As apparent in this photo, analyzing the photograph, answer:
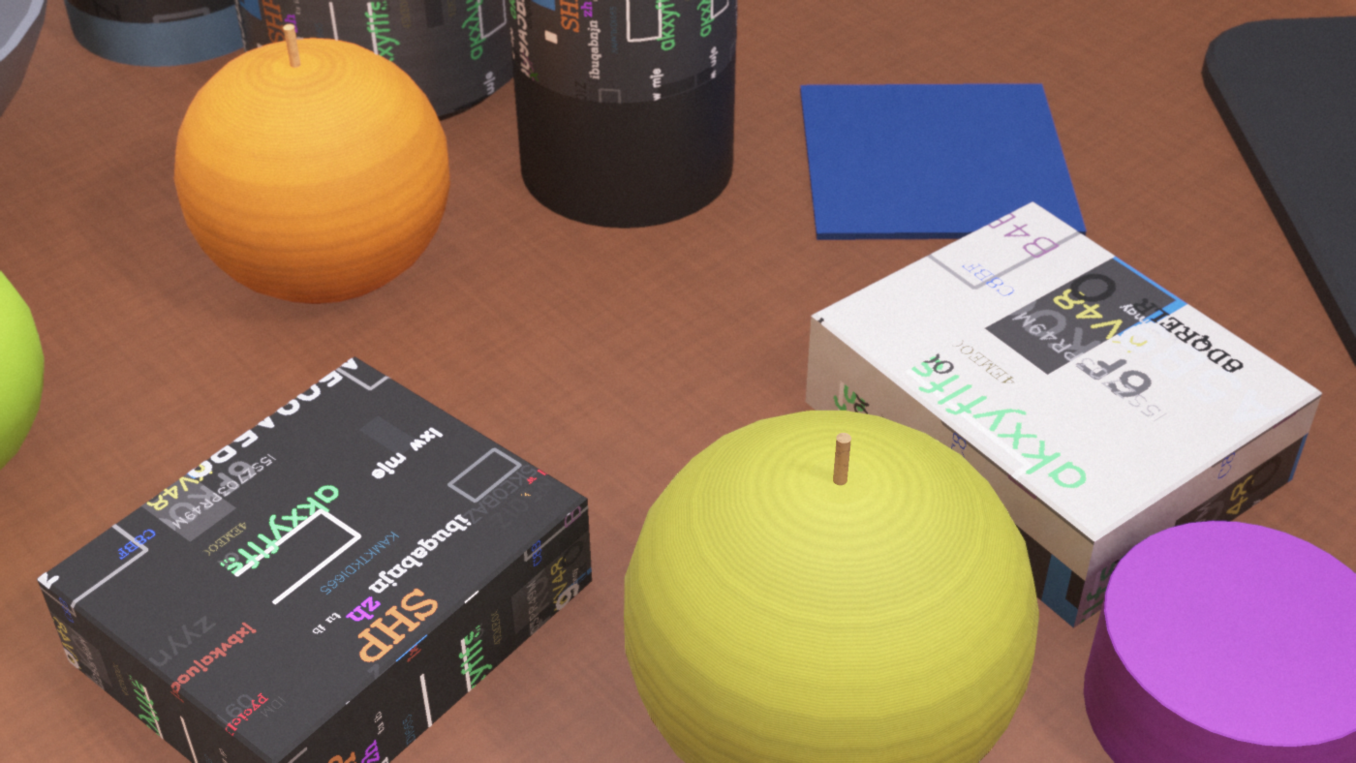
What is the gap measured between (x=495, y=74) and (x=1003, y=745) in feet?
0.833

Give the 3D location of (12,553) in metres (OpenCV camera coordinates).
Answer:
(-0.146, 0.038, 0.374)

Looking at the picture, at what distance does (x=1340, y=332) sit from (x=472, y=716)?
0.769 feet

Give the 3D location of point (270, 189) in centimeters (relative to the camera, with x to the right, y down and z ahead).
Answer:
(-9.4, -4.4, 39.4)

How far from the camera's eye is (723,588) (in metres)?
0.286

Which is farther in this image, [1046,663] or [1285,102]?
[1285,102]

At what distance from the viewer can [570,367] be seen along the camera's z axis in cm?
41.9

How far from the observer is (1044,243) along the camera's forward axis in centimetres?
40.8

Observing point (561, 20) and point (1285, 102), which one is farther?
point (1285, 102)

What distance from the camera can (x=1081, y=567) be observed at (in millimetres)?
346

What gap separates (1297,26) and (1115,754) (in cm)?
27.7

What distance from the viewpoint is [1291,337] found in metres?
0.427

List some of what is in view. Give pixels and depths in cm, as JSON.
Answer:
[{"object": "box", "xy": [1066, 394], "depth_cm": 36.9}]

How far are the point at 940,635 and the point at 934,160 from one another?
0.224 meters

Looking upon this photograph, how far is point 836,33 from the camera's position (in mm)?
533

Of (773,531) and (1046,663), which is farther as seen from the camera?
(1046,663)

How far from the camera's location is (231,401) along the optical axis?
1.346ft

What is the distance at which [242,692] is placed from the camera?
1.026ft
